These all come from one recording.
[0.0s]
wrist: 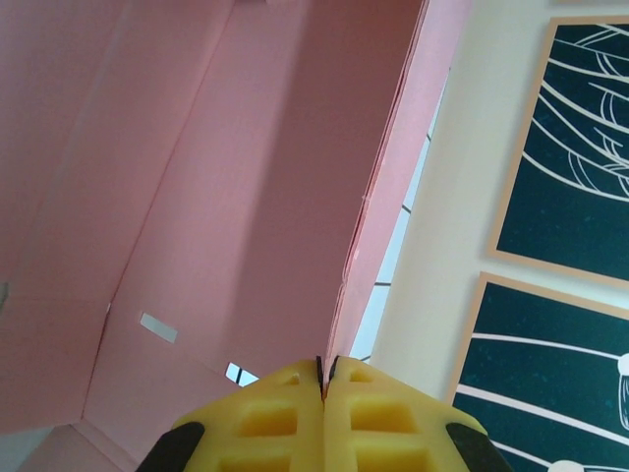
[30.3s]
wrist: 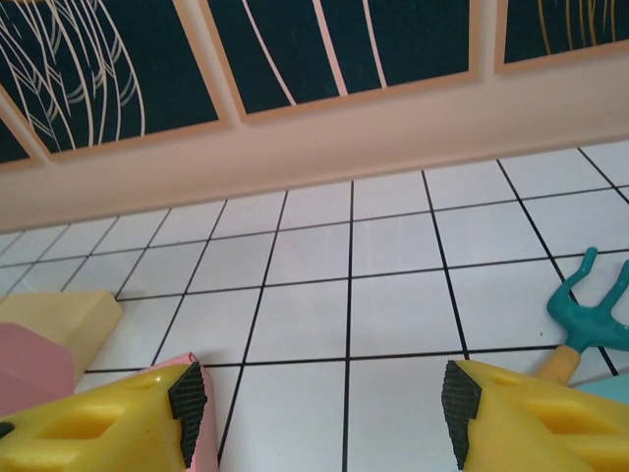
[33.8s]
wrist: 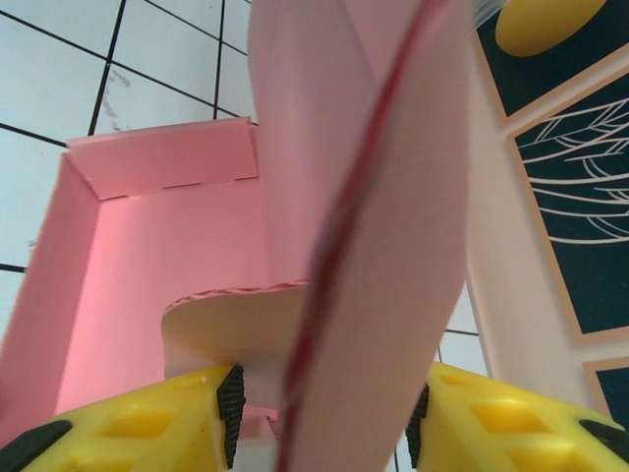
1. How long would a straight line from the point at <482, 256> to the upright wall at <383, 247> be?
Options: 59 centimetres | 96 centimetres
59 centimetres
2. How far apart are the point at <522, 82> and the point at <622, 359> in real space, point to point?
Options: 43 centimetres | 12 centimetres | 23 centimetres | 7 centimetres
43 centimetres
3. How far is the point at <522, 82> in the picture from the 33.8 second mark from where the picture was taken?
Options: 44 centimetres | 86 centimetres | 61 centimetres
61 centimetres
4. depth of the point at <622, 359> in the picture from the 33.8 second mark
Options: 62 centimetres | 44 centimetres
44 centimetres
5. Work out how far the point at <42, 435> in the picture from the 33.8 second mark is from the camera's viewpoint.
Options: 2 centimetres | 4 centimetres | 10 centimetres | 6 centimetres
6 centimetres
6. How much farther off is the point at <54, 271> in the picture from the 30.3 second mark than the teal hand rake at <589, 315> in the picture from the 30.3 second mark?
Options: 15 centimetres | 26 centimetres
26 centimetres
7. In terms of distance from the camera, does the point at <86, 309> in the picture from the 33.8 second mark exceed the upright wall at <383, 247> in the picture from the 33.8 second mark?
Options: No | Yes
Yes
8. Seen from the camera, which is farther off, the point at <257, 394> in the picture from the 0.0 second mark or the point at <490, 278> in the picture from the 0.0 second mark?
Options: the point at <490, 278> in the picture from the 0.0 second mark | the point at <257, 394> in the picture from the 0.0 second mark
the point at <490, 278> in the picture from the 0.0 second mark
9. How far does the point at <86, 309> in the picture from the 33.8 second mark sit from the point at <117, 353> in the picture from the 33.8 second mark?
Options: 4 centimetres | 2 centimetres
4 centimetres
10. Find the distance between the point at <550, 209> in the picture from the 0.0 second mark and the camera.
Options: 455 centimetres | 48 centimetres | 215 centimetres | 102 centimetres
48 centimetres
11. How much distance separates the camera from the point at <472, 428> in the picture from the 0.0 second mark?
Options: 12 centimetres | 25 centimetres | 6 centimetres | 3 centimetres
6 centimetres
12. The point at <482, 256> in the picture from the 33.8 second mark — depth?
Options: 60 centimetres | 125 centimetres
60 centimetres
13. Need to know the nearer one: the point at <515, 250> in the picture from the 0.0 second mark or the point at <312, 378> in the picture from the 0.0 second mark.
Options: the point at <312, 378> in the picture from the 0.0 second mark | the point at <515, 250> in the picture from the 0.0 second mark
the point at <312, 378> in the picture from the 0.0 second mark
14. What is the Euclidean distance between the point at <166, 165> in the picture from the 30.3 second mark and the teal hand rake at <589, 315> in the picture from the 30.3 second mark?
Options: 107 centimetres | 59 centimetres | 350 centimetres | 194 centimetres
59 centimetres
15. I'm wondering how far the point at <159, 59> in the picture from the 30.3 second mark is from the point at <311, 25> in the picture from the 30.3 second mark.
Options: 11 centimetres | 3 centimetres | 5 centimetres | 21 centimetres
21 centimetres
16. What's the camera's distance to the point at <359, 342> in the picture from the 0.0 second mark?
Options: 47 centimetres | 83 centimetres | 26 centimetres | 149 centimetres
47 centimetres
